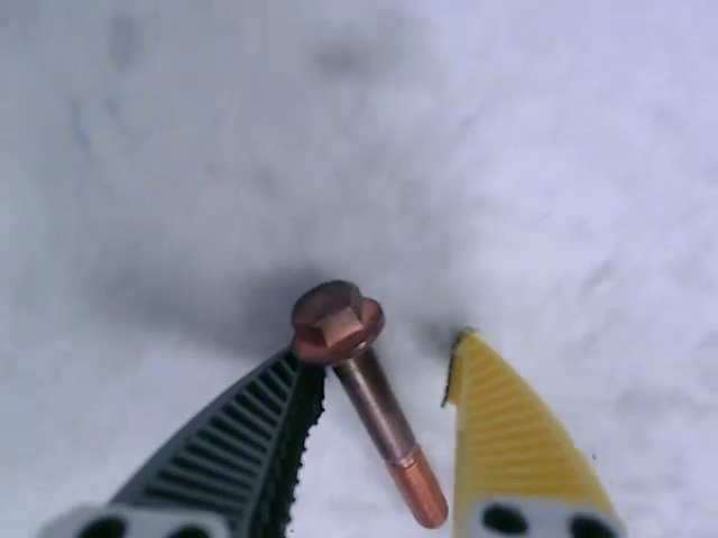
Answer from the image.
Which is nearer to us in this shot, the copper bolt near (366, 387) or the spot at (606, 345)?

copper bolt near (366, 387)

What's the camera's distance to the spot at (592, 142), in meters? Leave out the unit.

0.117

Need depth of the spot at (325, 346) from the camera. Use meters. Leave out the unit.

0.101

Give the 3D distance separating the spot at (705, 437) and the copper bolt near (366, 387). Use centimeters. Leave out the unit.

11.6

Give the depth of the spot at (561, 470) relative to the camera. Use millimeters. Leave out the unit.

82

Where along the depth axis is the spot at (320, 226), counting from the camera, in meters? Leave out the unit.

0.110

